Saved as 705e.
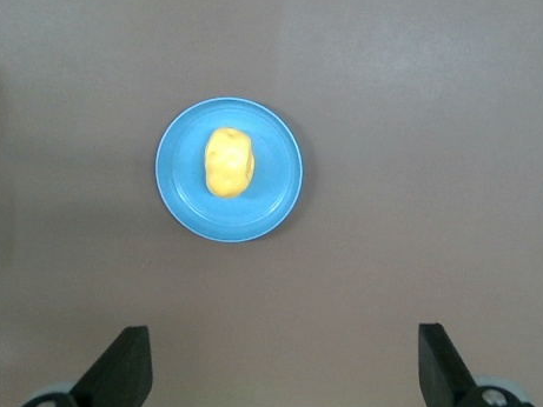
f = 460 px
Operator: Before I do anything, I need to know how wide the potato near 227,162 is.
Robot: I'd put it at 6.5 cm.
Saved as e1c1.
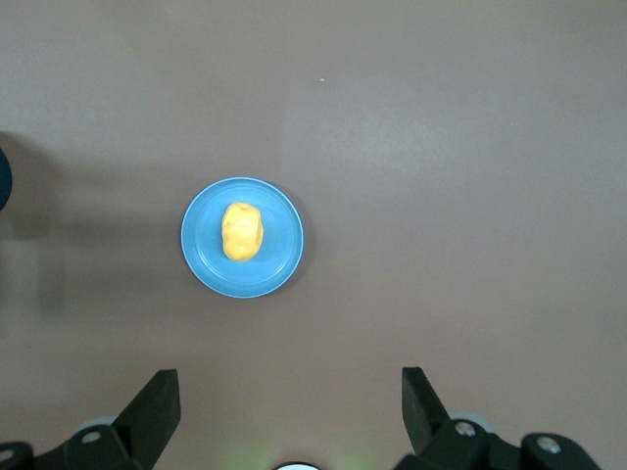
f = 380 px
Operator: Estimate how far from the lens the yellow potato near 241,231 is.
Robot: About 58.0 cm from the camera.
